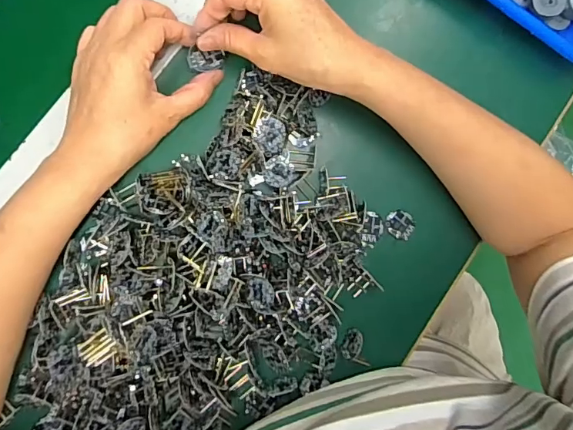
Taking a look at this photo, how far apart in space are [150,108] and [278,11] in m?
0.11

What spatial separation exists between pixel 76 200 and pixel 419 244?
29.2 cm

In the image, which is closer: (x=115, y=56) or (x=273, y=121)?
(x=115, y=56)

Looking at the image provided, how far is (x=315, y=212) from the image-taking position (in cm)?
36.5

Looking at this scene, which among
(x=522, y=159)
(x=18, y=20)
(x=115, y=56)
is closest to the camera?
(x=115, y=56)

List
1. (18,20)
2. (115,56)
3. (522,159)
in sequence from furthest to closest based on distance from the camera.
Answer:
(18,20) → (522,159) → (115,56)

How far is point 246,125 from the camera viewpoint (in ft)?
1.11

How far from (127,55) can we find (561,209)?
0.32 meters

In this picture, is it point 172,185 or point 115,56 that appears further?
point 172,185

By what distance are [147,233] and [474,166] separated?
24.5 cm

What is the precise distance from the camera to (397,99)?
30.3 cm

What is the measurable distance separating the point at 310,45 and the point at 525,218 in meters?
0.20

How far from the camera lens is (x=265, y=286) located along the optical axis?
1.138 feet

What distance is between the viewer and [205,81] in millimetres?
339

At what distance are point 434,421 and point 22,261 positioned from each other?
0.950 feet

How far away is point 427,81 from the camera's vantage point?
30.8cm

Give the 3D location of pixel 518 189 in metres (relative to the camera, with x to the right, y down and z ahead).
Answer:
(0.168, -0.020, 0.324)

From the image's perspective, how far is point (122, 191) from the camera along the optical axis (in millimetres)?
356

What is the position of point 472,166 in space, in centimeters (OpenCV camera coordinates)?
(13.3, -3.6, 32.0)

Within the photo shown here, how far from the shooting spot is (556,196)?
32.5 centimetres

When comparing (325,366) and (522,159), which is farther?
(325,366)

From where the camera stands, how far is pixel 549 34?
1.158 ft

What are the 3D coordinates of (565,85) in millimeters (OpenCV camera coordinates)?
(250, -117, 388)
